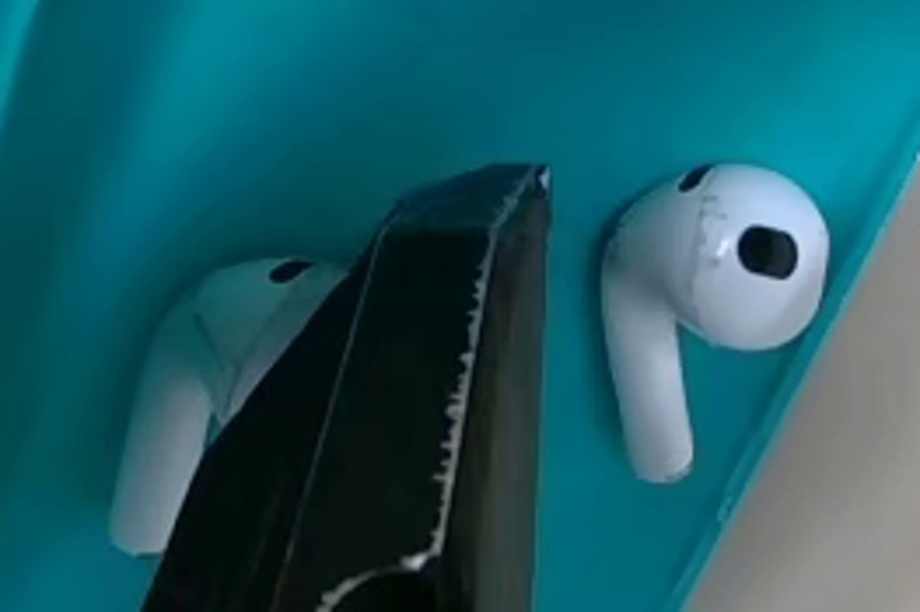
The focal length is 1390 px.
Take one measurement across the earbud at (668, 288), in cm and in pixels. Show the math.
Actual size ~ 1.5 cm
Edges: (611, 241), (740, 348)
Apparent size = sqrt((740 - 611)**2 + (348 - 241)**2) = 168 px
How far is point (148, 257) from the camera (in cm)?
11.4
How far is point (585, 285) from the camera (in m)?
0.123
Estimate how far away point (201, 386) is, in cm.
11.0
